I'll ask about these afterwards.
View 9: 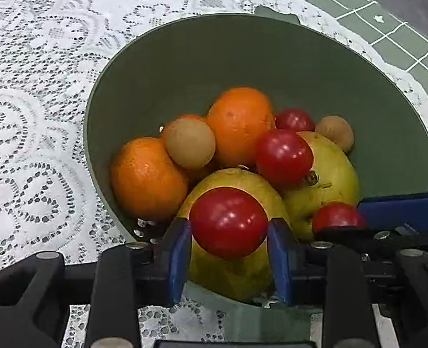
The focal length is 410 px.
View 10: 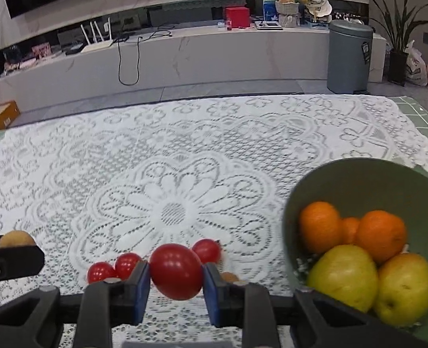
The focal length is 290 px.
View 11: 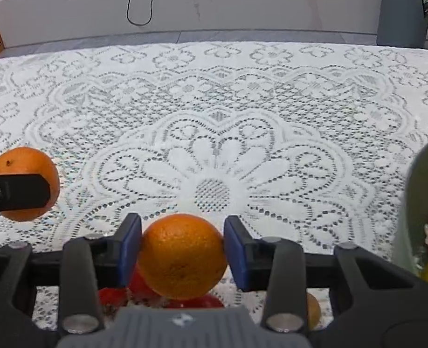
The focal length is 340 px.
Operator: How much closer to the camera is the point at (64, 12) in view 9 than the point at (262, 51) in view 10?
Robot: 125.2 centimeters
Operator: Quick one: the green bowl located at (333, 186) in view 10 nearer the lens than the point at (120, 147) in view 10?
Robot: Yes
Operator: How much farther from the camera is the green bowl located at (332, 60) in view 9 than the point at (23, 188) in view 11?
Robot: 11.8 centimeters
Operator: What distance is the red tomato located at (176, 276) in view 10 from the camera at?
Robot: 13.6 centimeters
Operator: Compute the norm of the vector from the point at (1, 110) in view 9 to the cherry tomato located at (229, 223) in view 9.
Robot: 22.7 centimeters
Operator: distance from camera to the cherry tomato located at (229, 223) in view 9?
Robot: 15.0 centimeters
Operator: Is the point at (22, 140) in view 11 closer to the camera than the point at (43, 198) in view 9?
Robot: No
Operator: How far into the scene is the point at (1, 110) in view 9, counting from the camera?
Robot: 28.6 centimeters
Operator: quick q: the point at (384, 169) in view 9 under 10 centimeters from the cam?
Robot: No
